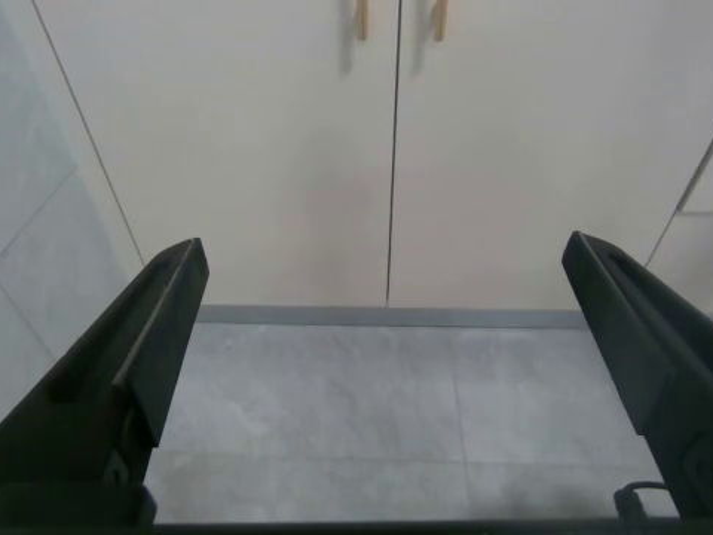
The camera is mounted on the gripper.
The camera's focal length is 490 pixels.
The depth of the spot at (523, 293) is 86 centimeters.
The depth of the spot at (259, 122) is 64 centimeters.
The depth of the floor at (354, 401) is 88 centimeters.
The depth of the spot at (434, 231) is 76 centimeters.
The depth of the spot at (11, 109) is 55 centimeters.
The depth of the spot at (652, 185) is 69 centimeters.
